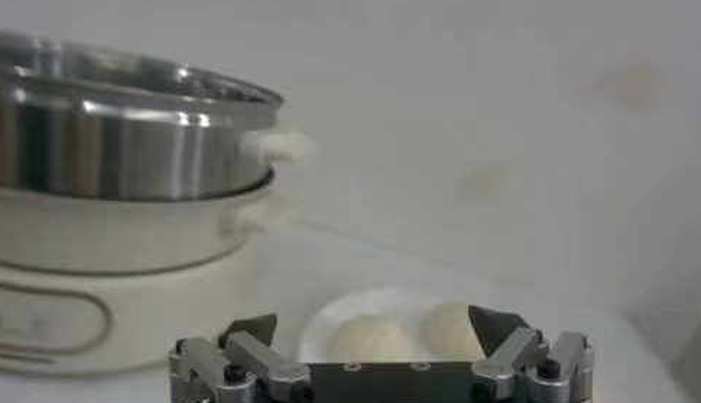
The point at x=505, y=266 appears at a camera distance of 27.2 inches.
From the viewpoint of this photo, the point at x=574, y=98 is 24.6 inches away.
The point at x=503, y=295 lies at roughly 26.9 inches from the camera.
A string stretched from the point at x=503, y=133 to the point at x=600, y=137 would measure 4.9 inches.
